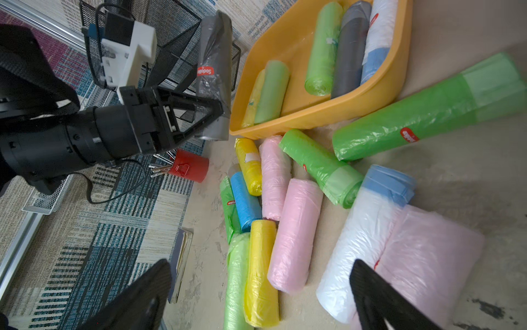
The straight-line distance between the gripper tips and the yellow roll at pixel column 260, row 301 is 21.0 cm.
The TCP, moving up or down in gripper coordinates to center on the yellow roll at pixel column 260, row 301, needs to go 19.0 cm down.
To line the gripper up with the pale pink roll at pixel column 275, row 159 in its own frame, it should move 2.4 cm to the right and 5.1 cm down.
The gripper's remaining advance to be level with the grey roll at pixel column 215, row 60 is 21.5 cm.
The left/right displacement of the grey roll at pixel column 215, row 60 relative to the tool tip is 6.2 cm to the left.
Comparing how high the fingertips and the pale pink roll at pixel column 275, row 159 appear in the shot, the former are lower.
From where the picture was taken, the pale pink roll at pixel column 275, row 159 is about 32.3 cm away.
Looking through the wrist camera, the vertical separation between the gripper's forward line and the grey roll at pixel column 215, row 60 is 9.3 cm up.
